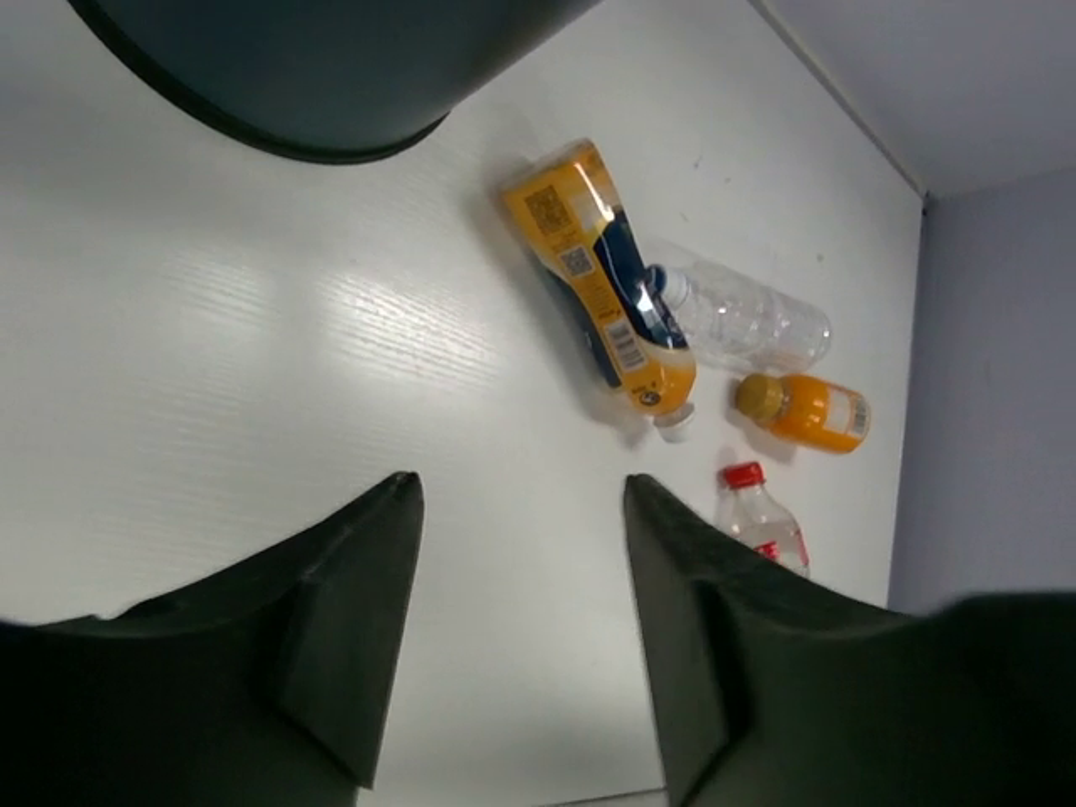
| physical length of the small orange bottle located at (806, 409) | 5.0 inches |
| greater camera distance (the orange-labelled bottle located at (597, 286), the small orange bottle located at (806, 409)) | the small orange bottle |
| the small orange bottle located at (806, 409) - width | 2.4 inches |
